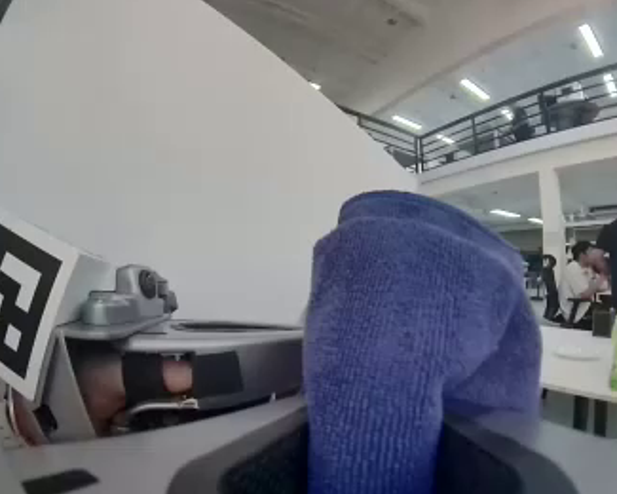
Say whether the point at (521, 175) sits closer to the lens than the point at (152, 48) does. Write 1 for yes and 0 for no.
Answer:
0
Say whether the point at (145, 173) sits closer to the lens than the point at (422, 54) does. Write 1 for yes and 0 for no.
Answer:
1
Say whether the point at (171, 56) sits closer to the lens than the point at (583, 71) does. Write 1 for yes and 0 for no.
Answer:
1
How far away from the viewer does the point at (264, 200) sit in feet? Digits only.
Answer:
7.1
